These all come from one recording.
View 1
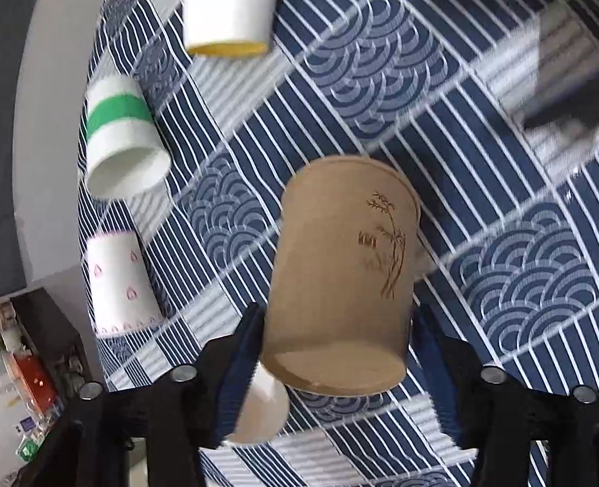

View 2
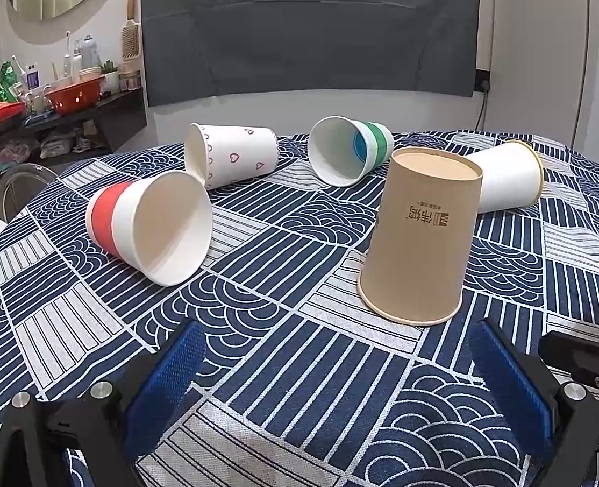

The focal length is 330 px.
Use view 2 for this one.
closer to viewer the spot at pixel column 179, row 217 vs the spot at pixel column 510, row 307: the spot at pixel column 510, row 307
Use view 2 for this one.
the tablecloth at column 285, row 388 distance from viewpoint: 15.0 centimetres
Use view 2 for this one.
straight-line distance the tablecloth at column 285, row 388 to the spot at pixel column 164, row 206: 13.7 centimetres
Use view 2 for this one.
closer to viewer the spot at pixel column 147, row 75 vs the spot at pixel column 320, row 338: the spot at pixel column 320, row 338
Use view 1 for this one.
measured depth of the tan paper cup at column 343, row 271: 10.6 centimetres
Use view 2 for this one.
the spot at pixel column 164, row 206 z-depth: 20.7 centimetres
